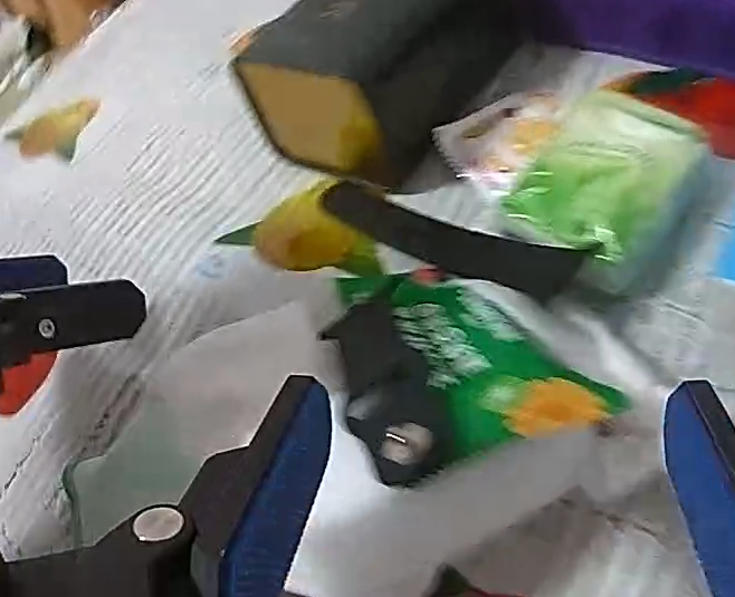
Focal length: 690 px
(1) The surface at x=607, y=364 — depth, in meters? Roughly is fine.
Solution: approximately 0.20 m
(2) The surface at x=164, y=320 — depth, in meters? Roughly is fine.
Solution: approximately 0.29 m
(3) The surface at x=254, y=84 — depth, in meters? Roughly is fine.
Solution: approximately 0.29 m
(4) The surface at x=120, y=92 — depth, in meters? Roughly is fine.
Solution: approximately 0.43 m
